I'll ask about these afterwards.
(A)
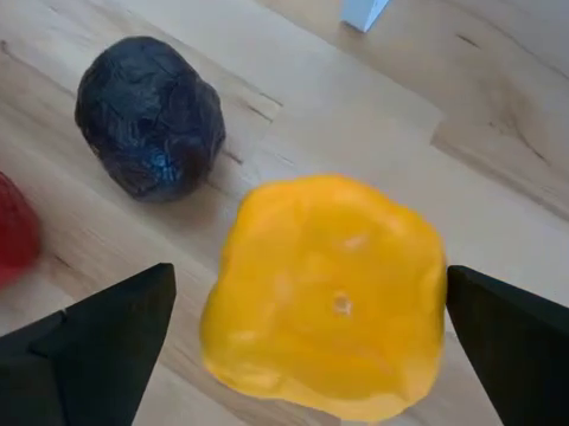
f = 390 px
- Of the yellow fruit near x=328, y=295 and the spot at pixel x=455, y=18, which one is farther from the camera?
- It would be the spot at pixel x=455, y=18.
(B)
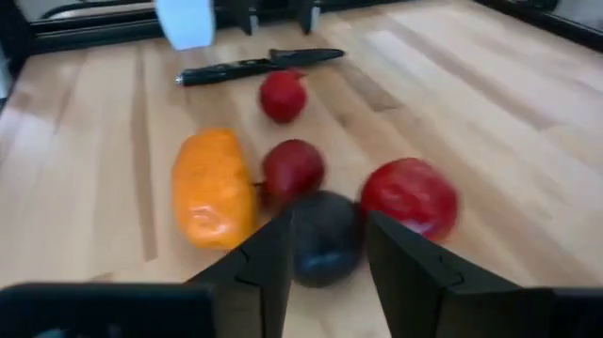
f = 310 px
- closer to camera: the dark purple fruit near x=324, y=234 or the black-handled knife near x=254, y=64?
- The dark purple fruit, it seems.
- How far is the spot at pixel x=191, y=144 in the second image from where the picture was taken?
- I'd estimate 21.3cm.
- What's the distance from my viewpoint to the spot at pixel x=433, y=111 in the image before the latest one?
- The camera is 19.6cm from the spot at pixel x=433, y=111 in the image before the latest one.
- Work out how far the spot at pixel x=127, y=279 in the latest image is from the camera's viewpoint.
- 19.4cm or so.
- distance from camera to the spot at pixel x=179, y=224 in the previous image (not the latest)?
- About 17.5cm from the camera.
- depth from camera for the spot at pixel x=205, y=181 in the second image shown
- 18.8cm from the camera.
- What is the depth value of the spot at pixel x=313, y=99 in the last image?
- About 33.7cm from the camera.
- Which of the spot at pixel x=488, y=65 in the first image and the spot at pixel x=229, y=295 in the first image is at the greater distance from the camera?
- The spot at pixel x=488, y=65 in the first image, by depth.
